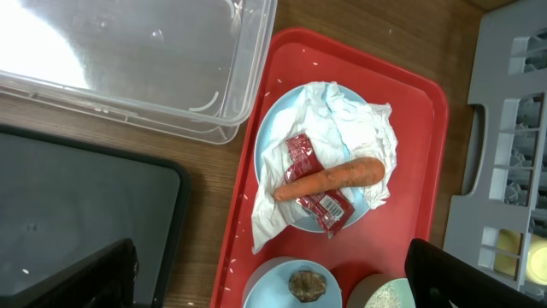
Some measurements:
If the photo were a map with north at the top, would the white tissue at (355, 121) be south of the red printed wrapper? no
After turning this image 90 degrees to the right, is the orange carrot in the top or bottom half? bottom
